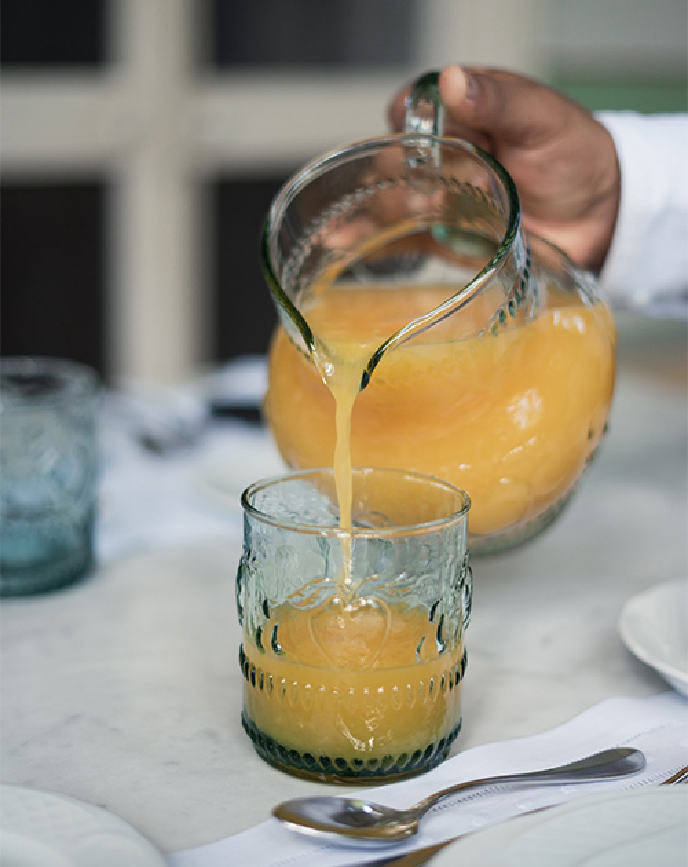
Seen from the camera, point (x=431, y=633) lies at a depth of 59.5cm.
The extra depth of point (x=117, y=633) over the spoon handle at (x=556, y=775) is 13.7cm.
From the lens, the silver spoon is about 55.8cm away.
The segment joining the silver spoon at (x=407, y=819) and the spoon handle at (x=556, y=775) has a length of 6.6cm.
From the lens, the textured drinking glass at (x=352, y=622) is about 59.1cm away.
The distance of the textured drinking glass at (x=352, y=622) from point (x=117, y=633) is about 17.4cm.
Between point (x=520, y=698) and point (x=407, y=727), the distance is 9.0cm.
Point (x=407, y=727) lies at roughly 59.2cm from the camera.
